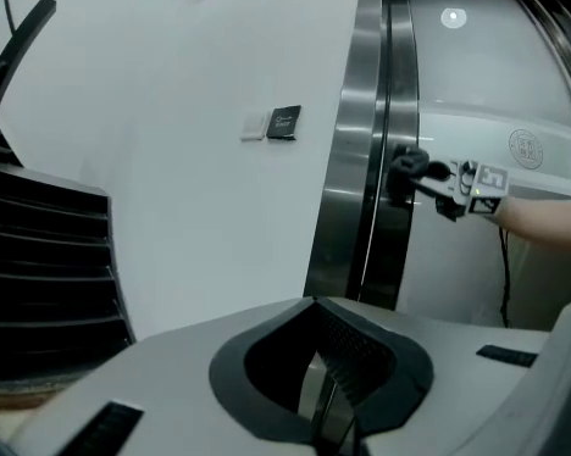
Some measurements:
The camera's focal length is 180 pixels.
From where this photo was taken, how far away is the surface at column 173, row 210?
A. 41 in
B. 64 in
C. 102 in
D. 26 in
-> D
distance camera the surface at column 405, row 45
A. 10 in
B. 21 in
C. 14 in
D. 7 in
-> C
Figure out whether the surface at column 281, row 105 or the surface at column 195, row 212 is nearer the camera.
A. the surface at column 281, row 105
B. the surface at column 195, row 212
-> A
What's the z-distance of the surface at column 369, row 172 from the camera?
A. 1 in
B. 11 in
C. 5 in
D. 3 in
-> B
How far is the surface at column 167, row 145 from me, looking through this camera?
A. 30 in
B. 45 in
-> A
What depth would a depth sensor at the camera report for the surface at column 439, row 124?
A. 14 in
B. 9 in
-> A
Estimate how far the surface at column 167, row 145 lies from the surface at column 195, row 212 in the physical scene.
A. 34 in
B. 18 in
C. 6 in
D. 10 in
-> B
